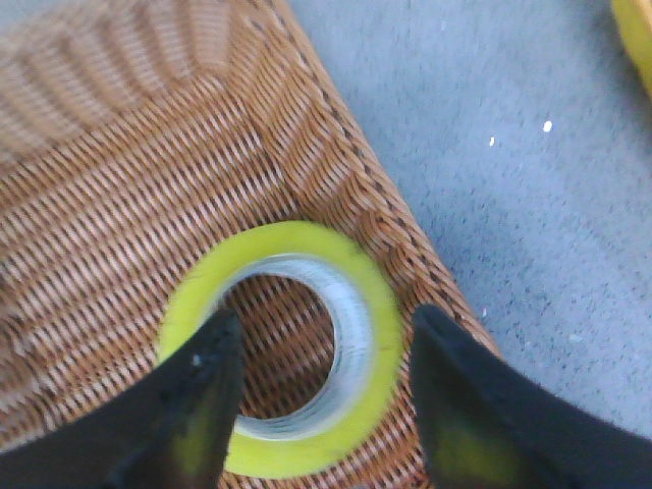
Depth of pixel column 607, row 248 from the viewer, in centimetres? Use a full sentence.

Pixel column 607, row 248 appears at a camera distance of 33.1 centimetres.

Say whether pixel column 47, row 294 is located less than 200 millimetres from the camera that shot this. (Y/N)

N

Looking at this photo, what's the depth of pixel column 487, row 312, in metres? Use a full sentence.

The camera sees pixel column 487, row 312 at a depth of 0.316 metres.

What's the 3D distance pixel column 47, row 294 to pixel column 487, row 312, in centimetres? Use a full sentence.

In the real scene, pixel column 47, row 294 and pixel column 487, row 312 are separated by 26.0 centimetres, point to point.

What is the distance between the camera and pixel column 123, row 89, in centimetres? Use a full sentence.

Measured from the camera, pixel column 123, row 89 is 29.8 centimetres away.

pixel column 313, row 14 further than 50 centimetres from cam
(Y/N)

N

